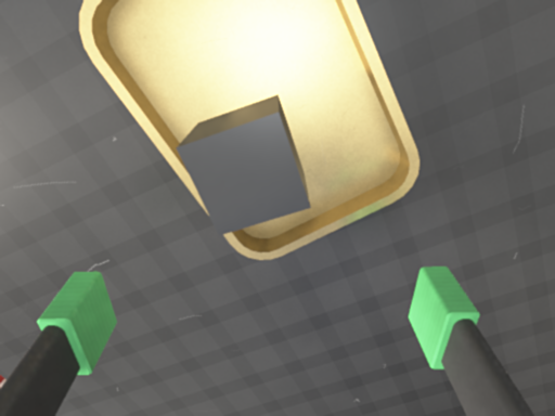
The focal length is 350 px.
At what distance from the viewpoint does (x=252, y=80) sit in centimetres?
10.7

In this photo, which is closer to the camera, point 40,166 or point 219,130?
point 219,130

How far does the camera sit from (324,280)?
0.15 m

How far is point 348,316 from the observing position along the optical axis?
0.15 m

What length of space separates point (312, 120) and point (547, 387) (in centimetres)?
18.4

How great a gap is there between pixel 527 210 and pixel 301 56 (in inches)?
4.00

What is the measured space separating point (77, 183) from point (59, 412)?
13.8cm

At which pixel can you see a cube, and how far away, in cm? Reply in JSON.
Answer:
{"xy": [246, 166], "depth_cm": 9.1}

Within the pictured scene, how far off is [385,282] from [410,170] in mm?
56

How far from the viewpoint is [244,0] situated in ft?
0.32

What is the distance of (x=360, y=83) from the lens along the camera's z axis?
0.11 m

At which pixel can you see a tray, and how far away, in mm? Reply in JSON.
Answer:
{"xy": [253, 63], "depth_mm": 105}

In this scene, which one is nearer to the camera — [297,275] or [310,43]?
[310,43]

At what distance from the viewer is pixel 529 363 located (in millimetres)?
168

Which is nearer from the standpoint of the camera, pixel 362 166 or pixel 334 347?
pixel 362 166

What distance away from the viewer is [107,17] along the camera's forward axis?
100 millimetres

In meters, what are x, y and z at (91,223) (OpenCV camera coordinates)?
(-0.071, 0.006, 0.134)

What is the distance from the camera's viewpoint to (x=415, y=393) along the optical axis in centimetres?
17.8

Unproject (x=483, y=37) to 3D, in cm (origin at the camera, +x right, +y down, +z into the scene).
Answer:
(6.2, -5.1, 10.5)
